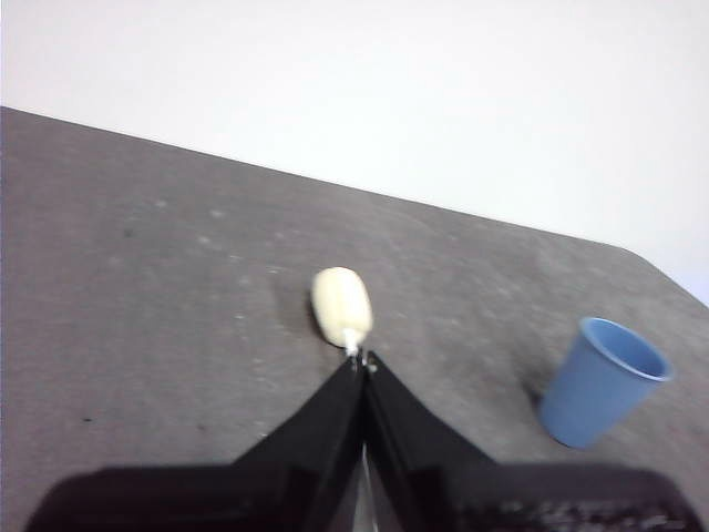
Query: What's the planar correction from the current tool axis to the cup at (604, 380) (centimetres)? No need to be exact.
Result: 21 centimetres to the right, 18 centimetres down
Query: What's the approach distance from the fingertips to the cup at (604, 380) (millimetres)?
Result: 277 millimetres
